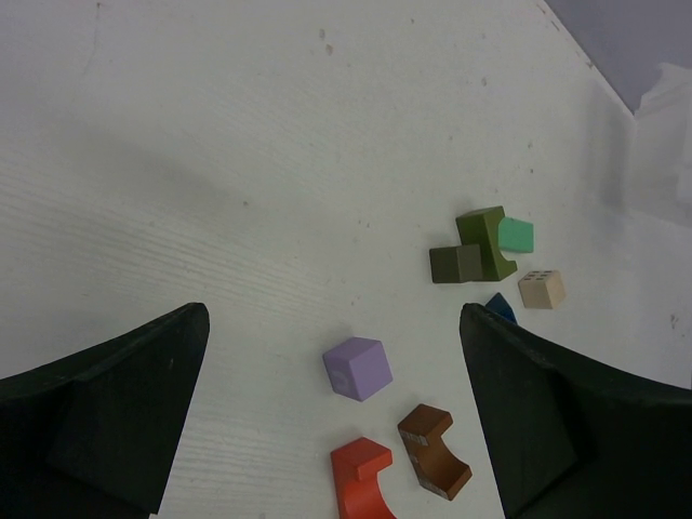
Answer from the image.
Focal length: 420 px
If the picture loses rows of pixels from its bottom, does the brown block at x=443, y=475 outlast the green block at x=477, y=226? No.
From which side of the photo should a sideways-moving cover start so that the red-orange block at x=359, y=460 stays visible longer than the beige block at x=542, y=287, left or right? Right.
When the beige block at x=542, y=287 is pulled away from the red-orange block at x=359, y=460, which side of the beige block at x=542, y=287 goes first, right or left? Right.
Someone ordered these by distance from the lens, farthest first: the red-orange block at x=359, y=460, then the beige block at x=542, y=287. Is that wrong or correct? Wrong.
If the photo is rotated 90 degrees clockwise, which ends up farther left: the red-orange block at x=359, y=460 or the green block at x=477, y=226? The red-orange block.
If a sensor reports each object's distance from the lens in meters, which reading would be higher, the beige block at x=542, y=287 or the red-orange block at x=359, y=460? The beige block.
